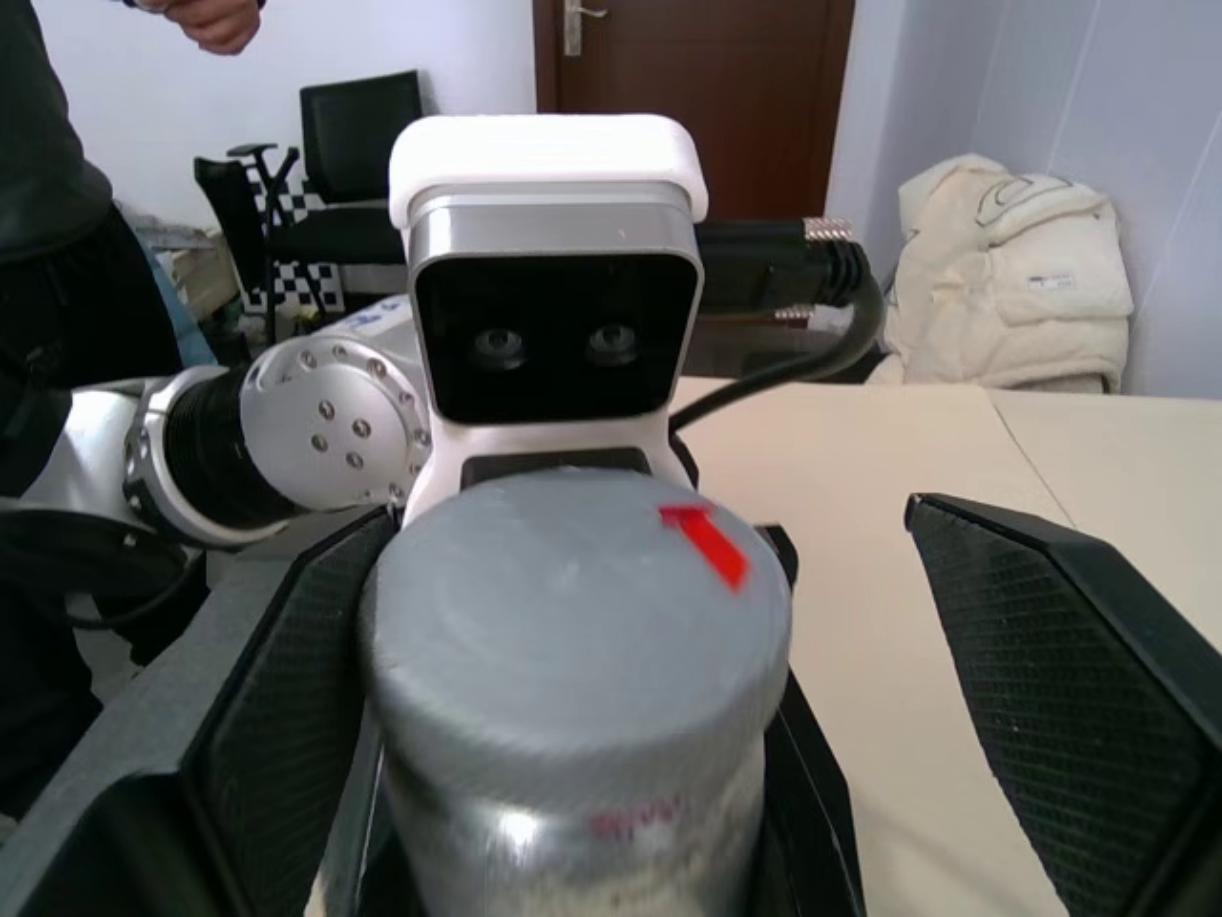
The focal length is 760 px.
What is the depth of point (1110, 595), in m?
0.07
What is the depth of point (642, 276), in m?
0.11
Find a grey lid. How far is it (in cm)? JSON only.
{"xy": [562, 658], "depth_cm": 7.1}
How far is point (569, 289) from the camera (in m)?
0.11
